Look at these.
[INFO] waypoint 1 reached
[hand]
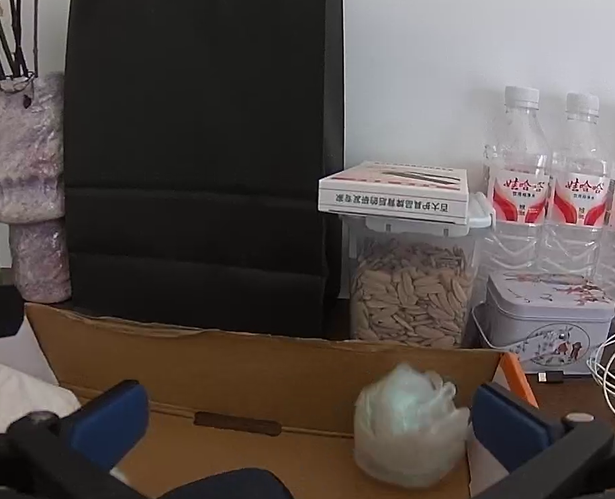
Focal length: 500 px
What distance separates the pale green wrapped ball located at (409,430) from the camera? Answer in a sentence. In this image, the depth of the pale green wrapped ball located at (409,430) is roughly 23.7 cm.
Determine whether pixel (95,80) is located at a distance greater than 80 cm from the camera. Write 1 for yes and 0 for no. 0
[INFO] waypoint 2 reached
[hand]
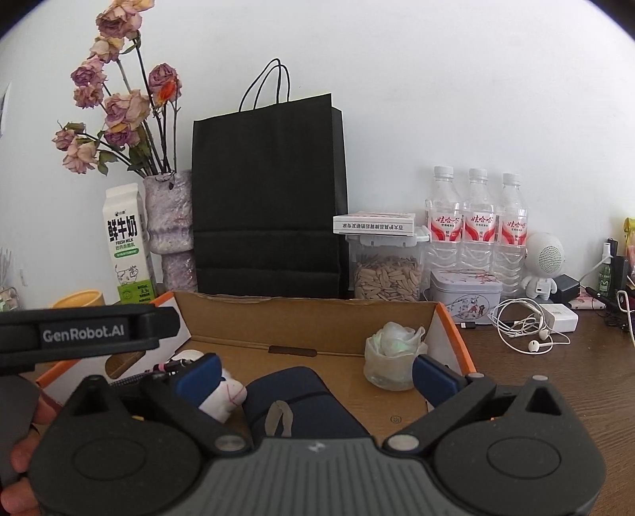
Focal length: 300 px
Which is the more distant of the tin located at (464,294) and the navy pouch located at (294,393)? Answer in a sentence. Of the pair the tin located at (464,294) and the navy pouch located at (294,393), the one farther out is the tin.
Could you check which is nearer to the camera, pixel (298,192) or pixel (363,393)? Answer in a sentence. Looking at pixel (298,192) and pixel (363,393), the camera sits closer to pixel (363,393).
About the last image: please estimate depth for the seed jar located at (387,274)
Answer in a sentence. The photo places the seed jar located at (387,274) at a depth of 41.2 cm.
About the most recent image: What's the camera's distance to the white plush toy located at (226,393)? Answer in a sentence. Relative to the camera, the white plush toy located at (226,393) sits at a depth of 21.6 cm.
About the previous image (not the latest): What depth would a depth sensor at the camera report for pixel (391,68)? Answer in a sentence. The z-distance from the camera to pixel (391,68) is 45.4 cm.
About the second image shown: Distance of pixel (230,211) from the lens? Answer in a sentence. The camera is separated from pixel (230,211) by 45.0 cm.
